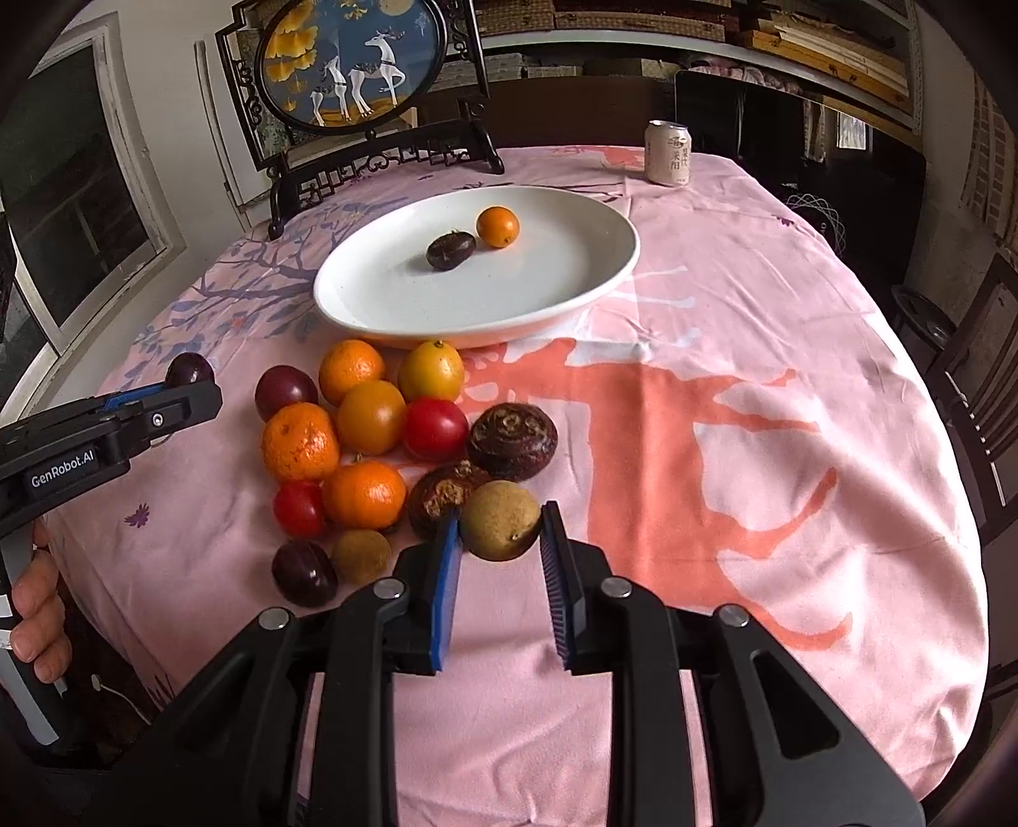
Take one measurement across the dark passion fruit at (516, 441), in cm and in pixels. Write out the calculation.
Actual size: about 3.9 cm
Edges: (470, 433), (555, 449)
Size in pixels = sqrt((555 - 470)^2 + (449 - 433)^2) = 86 px
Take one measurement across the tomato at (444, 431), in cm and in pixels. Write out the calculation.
Actual size: about 3.0 cm
Edges: (404, 427), (468, 434)
Size in pixels = sqrt((468 - 404)^2 + (434 - 427)^2) = 64 px
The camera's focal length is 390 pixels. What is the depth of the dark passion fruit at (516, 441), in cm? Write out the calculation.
Distance = focal length * actual size / size in pixels = 390 * 3.9 / 86 = 17.7 cm
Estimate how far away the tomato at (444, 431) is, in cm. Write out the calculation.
Distance = focal length * actual size / size in pixels = 390 * 3.0 / 64 = 18.3 cm
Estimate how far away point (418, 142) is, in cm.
52.0
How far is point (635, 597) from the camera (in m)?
0.070
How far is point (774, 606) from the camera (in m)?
0.116
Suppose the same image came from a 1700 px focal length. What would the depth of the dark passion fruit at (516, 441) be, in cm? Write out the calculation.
Distance = focal length * actual size / size in pixels = 1700 * 3.9 / 86 = 77.1 cm
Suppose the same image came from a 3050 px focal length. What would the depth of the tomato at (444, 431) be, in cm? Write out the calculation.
Distance = focal length * actual size / size in pixels = 3050 * 3.0 / 64 = 143.0 cm
